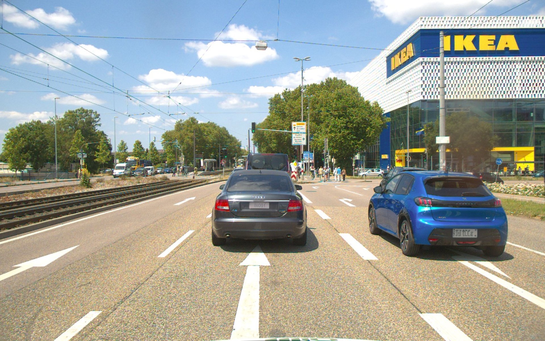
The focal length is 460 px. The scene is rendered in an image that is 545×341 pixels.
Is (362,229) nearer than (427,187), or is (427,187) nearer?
(427,187)

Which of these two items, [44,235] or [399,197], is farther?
[44,235]

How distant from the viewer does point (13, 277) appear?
6.24 metres

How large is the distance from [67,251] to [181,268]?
2.61 metres

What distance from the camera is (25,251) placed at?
8189mm

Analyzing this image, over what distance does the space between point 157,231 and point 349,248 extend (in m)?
4.76

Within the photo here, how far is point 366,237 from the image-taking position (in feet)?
32.9

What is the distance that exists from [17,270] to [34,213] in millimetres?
10873

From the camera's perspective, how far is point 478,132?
79129mm

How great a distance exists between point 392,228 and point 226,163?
4727 cm

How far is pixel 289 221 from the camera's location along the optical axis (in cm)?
806

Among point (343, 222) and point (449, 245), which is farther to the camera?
point (343, 222)

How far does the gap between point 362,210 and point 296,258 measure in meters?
9.29

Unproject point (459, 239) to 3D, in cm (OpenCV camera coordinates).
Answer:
(279, 104, 700)

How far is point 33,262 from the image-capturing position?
7.36 metres

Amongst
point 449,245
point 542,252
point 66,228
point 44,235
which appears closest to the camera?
point 449,245

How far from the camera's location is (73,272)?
260 inches

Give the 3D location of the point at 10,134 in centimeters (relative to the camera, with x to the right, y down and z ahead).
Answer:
(-3581, -426, 6159)

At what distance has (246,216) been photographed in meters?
8.08

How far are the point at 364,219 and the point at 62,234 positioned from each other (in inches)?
314

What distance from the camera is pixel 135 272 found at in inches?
260

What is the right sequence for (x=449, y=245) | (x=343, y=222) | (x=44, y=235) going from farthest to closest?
1. (x=343, y=222)
2. (x=44, y=235)
3. (x=449, y=245)

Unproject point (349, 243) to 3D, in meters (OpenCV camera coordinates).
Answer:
(1.45, 1.43, 9.13)
